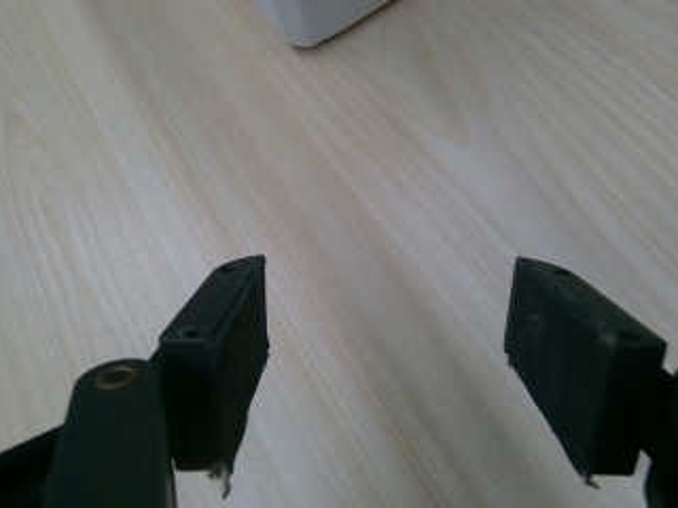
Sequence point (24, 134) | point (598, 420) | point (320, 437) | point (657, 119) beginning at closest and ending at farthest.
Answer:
point (598, 420)
point (320, 437)
point (657, 119)
point (24, 134)

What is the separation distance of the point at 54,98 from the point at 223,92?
8.9cm

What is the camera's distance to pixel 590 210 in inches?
7.03

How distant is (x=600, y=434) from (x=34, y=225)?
0.228 meters

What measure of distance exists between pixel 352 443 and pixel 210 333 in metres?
0.111

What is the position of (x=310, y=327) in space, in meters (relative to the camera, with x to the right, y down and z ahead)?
(-0.011, 0.028, 0.178)

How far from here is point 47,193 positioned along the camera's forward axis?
8.36 inches

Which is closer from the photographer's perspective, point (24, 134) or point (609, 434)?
point (609, 434)

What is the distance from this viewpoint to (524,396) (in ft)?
0.528

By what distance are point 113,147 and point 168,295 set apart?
0.080 m

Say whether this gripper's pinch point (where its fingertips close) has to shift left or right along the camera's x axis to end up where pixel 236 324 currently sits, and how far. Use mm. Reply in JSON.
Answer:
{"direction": "left", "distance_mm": 27}

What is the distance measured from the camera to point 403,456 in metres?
0.159

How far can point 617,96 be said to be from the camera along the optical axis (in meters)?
0.192

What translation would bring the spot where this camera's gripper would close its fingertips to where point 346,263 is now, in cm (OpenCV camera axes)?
(-0.7, -0.3, 7.2)

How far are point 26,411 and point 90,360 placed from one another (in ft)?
0.101

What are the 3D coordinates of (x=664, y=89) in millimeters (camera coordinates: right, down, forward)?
(137, -69, 191)

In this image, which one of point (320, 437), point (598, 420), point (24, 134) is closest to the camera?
point (598, 420)

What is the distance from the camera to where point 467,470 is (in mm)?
156

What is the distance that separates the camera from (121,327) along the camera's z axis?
0.616 ft

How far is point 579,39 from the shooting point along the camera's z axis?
8.01 inches

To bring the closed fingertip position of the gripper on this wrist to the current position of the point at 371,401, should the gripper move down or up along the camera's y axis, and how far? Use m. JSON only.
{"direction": "down", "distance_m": 0.047}

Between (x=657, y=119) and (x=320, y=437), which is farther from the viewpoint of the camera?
(x=657, y=119)

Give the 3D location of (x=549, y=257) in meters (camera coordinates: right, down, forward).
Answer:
(0.081, 0.001, 0.175)

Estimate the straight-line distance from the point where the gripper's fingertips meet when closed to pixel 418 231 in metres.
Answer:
0.077

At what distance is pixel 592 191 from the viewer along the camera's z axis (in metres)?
0.181

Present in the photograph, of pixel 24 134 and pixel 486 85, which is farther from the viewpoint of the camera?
pixel 24 134
